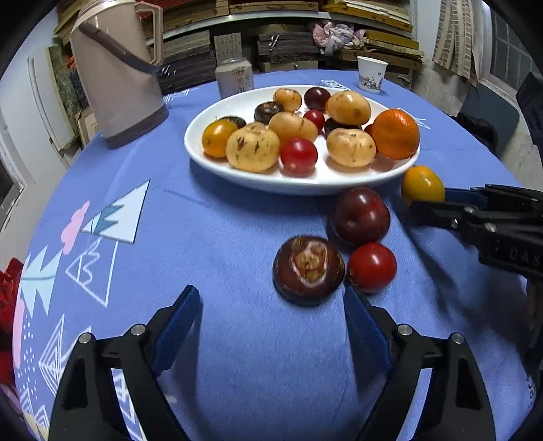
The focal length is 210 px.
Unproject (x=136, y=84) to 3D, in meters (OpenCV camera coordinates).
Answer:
(-0.246, -0.264, 0.245)

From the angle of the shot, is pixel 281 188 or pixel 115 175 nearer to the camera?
pixel 281 188

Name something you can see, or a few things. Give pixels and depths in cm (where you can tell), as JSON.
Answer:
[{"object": "paper cup", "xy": [372, 73], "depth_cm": 32.6}, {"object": "dark brown water chestnut", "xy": [308, 268]}, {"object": "drink can", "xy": [235, 76], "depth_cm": 27.4}, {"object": "red cherry tomato", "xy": [372, 266], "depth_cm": 10.2}, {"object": "plate", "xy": [299, 185], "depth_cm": 12.7}, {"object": "dark plum", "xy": [360, 215], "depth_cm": 11.6}]

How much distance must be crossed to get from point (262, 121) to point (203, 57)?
1.190 meters

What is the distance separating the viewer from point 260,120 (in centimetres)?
23.7

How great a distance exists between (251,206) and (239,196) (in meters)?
0.017

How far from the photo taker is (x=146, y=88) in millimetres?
268

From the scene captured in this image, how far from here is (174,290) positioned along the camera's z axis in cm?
12.9

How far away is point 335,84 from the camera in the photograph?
39.5cm

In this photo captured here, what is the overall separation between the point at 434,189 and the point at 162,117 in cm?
45.6

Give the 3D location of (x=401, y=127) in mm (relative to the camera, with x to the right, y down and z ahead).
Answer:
(106, -85, 131)

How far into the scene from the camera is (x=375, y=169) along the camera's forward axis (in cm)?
17.4

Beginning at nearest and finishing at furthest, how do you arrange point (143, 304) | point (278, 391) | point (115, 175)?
point (278, 391)
point (143, 304)
point (115, 175)

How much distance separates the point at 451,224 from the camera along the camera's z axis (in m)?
0.090

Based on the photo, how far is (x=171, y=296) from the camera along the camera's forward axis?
12.7 cm

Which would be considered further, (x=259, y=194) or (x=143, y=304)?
(x=259, y=194)

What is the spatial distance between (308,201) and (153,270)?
13.5 centimetres

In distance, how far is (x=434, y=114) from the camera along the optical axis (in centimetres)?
30.0
